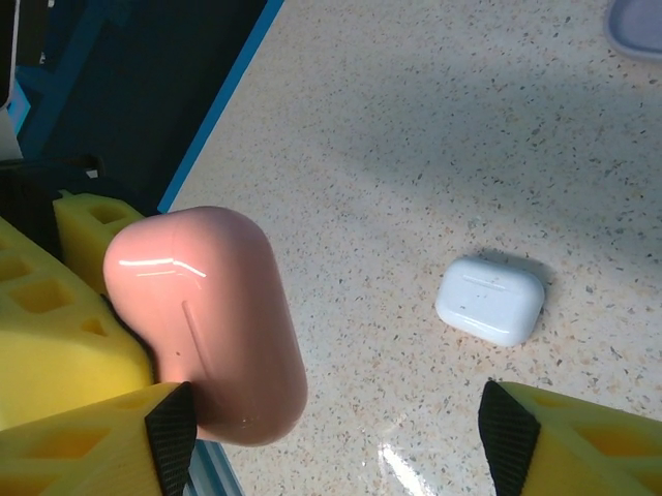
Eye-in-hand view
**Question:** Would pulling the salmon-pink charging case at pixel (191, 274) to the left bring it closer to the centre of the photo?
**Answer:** no

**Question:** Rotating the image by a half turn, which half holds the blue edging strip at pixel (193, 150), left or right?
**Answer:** right

